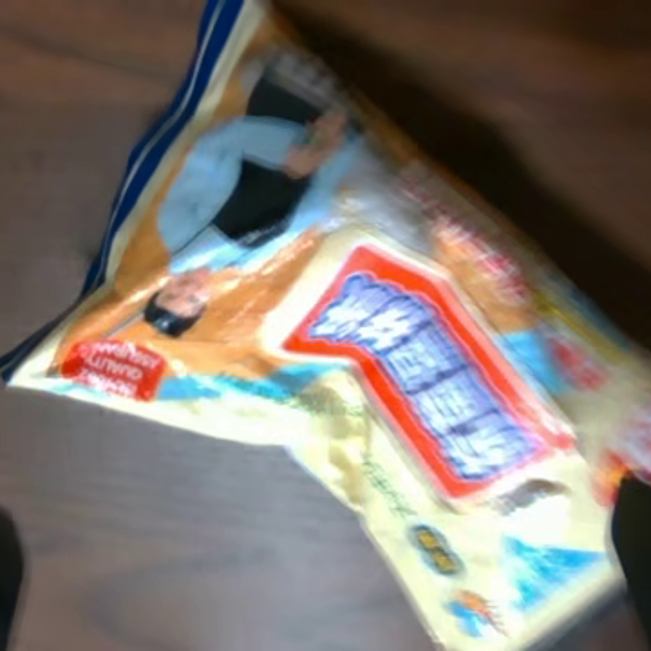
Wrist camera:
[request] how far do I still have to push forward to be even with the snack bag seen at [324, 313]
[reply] 75 millimetres.
